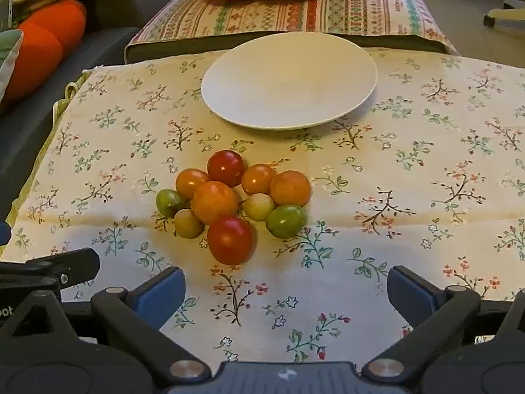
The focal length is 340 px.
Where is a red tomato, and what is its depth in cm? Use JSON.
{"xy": [229, 234], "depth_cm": 27.6}
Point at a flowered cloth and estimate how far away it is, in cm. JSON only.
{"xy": [466, 174], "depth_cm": 31.6}
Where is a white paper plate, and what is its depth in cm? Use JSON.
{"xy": [284, 80], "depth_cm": 43.3}
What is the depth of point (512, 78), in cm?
41.5
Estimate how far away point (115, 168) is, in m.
0.380
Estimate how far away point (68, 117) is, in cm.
43.6
